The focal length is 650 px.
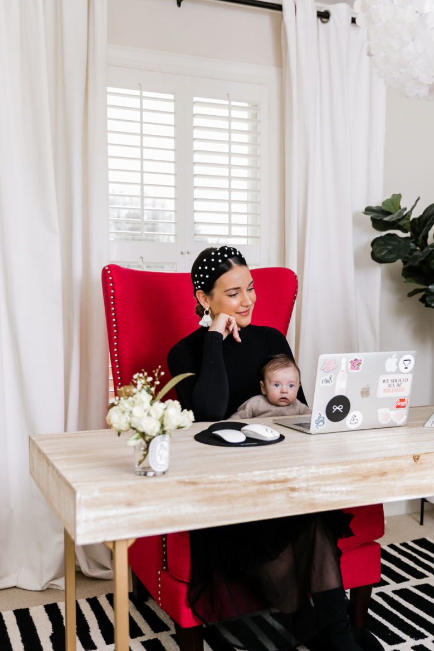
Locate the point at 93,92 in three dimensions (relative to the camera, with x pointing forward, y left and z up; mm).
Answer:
(2646, 495, 933)

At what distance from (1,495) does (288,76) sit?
2.21 meters

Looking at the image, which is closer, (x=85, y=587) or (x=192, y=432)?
(x=192, y=432)

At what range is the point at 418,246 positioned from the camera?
3057mm

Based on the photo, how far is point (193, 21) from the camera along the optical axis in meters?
2.96

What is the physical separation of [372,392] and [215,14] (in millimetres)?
2143

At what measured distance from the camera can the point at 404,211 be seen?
297 cm

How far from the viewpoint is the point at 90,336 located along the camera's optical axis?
8.79 feet

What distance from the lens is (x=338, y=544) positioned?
196cm

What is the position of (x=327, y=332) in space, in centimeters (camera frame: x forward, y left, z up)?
(309, -53, -4)

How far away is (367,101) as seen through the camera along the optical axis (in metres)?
3.11

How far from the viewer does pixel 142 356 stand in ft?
7.85

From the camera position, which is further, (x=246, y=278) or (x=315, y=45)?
(x=315, y=45)

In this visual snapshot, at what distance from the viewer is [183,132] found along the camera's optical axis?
298 cm

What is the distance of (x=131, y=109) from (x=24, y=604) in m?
2.08

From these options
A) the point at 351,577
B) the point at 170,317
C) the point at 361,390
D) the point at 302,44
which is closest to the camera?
the point at 361,390

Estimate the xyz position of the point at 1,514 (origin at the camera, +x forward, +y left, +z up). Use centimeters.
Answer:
(257, 85, -75)

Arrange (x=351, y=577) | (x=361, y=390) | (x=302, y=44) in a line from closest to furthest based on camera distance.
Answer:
(x=361, y=390), (x=351, y=577), (x=302, y=44)

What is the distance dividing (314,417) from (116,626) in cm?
67

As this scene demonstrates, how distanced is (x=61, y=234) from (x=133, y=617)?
59.4 inches

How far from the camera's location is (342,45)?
3035 mm

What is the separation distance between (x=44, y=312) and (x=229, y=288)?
865mm

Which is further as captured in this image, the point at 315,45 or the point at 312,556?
the point at 315,45
